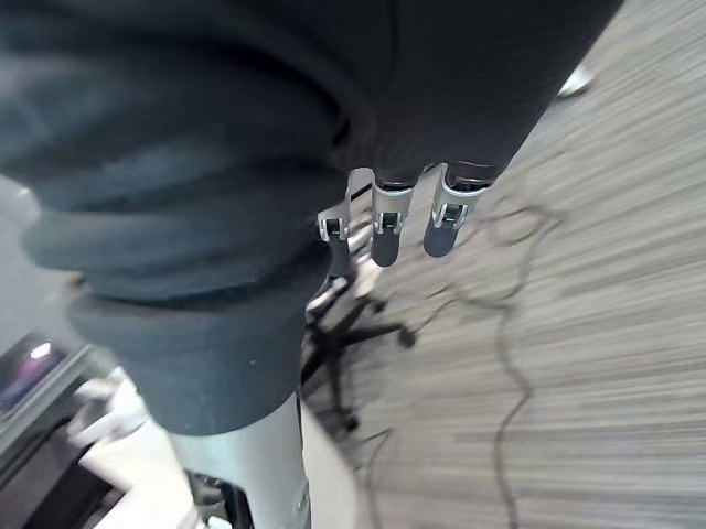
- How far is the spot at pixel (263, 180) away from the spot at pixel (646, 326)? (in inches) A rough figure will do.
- 31 inches
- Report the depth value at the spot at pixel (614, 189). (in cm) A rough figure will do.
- Depth: 84 centimetres.
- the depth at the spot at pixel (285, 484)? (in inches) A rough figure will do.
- I'd say 3 inches.
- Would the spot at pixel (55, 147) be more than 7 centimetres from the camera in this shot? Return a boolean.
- false
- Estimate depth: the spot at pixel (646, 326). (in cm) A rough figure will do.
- Approximately 59 centimetres.
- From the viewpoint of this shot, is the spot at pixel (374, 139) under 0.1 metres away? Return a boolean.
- true
